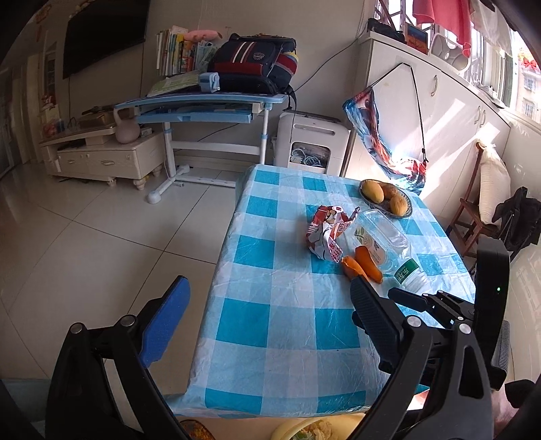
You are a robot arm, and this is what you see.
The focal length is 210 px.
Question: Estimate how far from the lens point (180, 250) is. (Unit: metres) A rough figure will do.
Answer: 0.82 m.

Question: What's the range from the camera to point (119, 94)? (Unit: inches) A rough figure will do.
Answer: 42 in.

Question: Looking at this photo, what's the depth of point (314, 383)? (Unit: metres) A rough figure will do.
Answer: 0.16 m.

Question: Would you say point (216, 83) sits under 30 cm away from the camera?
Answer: No.

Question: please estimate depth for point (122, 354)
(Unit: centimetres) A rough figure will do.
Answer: 5 cm.

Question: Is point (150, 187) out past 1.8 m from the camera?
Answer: No.

